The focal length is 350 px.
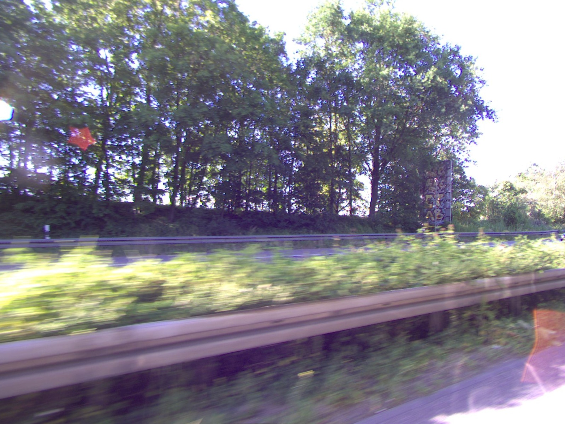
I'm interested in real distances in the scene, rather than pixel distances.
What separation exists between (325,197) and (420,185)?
36.9 ft

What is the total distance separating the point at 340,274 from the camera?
3319 millimetres

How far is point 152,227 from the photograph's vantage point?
62.1 ft

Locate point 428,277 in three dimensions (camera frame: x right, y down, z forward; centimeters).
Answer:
(164, 70, 401)

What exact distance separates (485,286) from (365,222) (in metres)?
24.0

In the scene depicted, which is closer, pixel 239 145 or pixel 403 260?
pixel 403 260

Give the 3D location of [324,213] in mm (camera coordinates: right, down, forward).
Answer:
(3004, 127, 25400)

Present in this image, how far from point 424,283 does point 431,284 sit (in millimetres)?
113

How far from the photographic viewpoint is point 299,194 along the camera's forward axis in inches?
961

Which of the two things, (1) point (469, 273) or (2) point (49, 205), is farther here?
(2) point (49, 205)

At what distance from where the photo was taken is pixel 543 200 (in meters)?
52.0

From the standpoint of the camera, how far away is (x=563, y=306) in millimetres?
5636

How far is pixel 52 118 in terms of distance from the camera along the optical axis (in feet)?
46.3

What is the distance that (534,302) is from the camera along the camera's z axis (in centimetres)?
609

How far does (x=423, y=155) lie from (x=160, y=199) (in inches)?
825

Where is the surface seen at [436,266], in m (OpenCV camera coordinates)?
(1.79, 0.61, 4.17)

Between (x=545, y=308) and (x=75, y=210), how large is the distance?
18.2 metres

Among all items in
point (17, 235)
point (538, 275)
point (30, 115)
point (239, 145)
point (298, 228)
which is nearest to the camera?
point (538, 275)

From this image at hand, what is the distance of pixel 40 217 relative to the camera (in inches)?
623

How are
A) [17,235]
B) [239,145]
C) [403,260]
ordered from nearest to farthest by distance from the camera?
[403,260] → [17,235] → [239,145]

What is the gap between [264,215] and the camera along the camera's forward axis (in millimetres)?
22540

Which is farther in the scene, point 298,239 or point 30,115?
point 298,239

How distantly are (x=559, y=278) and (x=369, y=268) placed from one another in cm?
407
